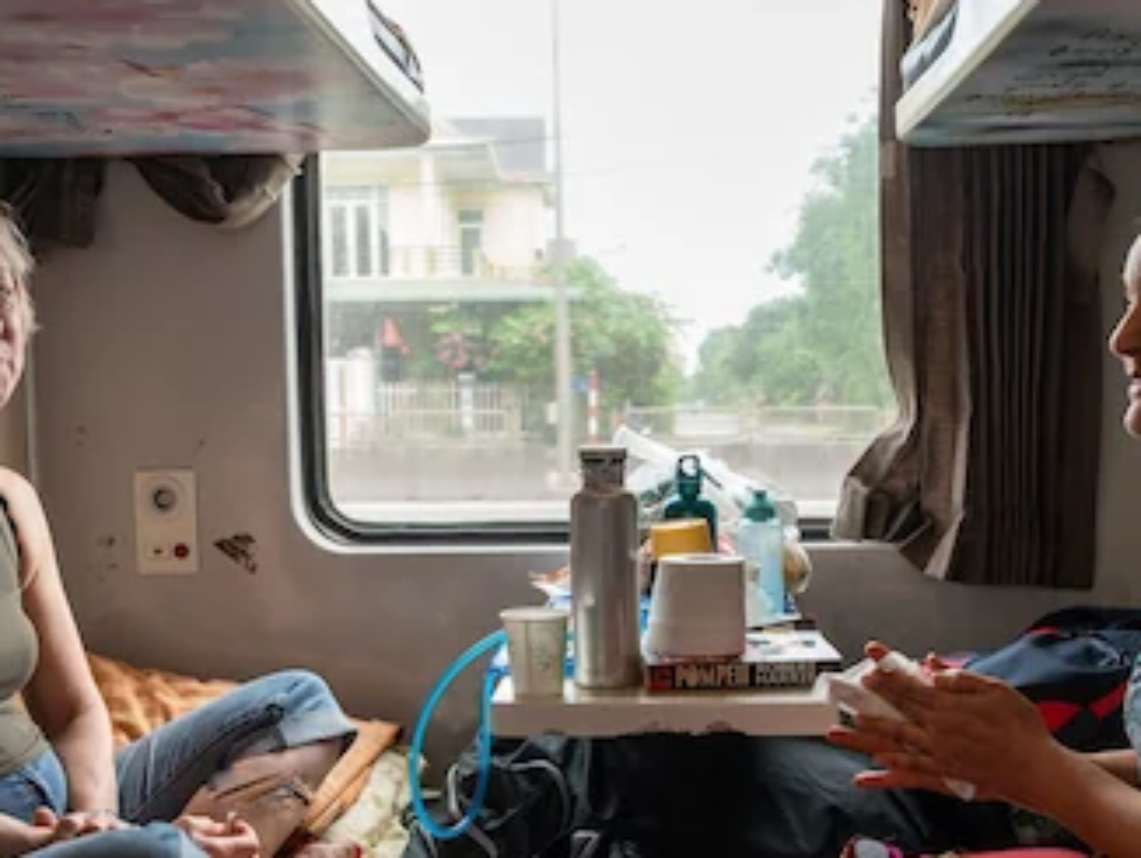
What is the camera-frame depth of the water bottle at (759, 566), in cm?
226.0
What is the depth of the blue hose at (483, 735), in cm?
223.8
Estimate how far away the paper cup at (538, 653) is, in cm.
181.4
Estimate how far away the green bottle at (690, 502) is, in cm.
216.8
